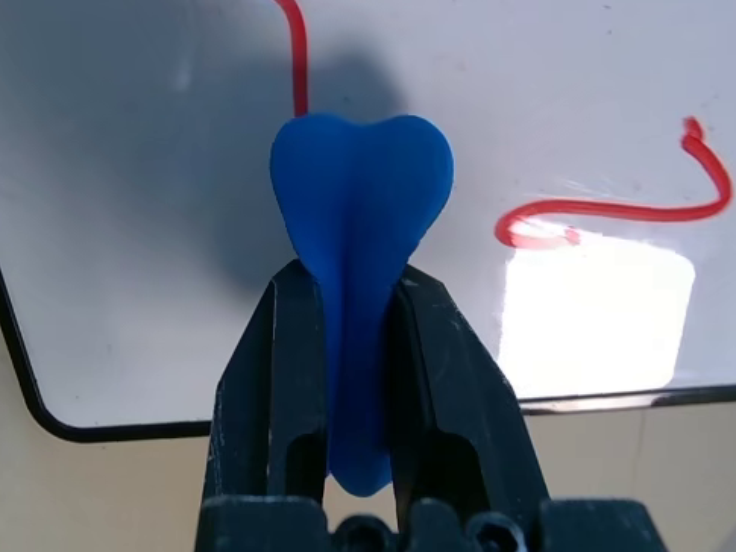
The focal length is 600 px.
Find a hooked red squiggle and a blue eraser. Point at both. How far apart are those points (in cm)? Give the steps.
Hooked red squiggle: at (630, 208), depth ≈ 14.6 cm
Blue eraser: at (360, 179), depth ≈ 10.8 cm
Difference in the image plane ≈ 7.0 cm
Depth difference = 14.6 - 10.8 = 3.8 cm
Total distance = √(difference in the image plane² + depth difference²) = √(7.0² + 3.8²) = 8.0 cm
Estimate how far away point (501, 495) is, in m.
0.073
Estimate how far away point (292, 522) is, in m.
0.062
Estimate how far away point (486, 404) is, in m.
0.084
